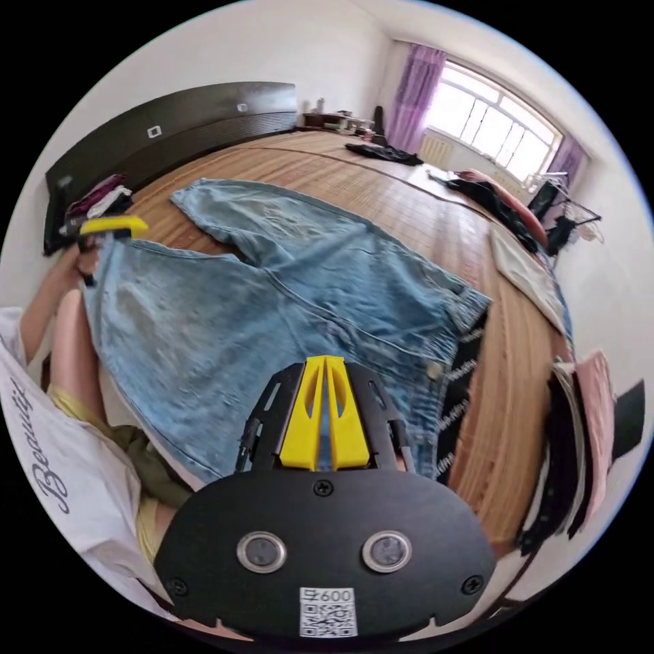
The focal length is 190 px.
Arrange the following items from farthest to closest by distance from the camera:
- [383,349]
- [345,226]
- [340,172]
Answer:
[340,172]
[345,226]
[383,349]

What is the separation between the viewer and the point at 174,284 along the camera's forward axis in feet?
1.263

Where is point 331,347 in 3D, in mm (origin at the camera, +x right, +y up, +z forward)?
(7, -21, 357)

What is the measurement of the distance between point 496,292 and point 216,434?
87.4 cm

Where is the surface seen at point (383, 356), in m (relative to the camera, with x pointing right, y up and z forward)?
(0.109, -0.039, 0.362)

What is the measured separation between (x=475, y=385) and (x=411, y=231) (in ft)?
1.824

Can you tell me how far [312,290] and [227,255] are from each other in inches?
9.65

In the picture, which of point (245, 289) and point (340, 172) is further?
point (340, 172)

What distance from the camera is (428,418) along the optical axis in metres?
0.286

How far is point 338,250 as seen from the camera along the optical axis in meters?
0.497

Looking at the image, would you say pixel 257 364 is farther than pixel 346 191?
No

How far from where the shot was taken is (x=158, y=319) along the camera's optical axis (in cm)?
34.7

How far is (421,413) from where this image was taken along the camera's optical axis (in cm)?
29.4

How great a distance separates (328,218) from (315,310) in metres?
0.377

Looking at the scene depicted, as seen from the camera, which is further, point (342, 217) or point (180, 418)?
point (342, 217)

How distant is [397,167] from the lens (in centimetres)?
100.9

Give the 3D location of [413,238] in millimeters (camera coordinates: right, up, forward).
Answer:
(299, 343, 586)

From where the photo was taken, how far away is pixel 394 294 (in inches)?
16.92

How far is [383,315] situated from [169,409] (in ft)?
1.547

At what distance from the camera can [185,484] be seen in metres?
0.237

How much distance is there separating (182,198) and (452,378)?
46.86 inches

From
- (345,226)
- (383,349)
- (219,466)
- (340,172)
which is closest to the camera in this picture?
(219,466)

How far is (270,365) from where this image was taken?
332 mm
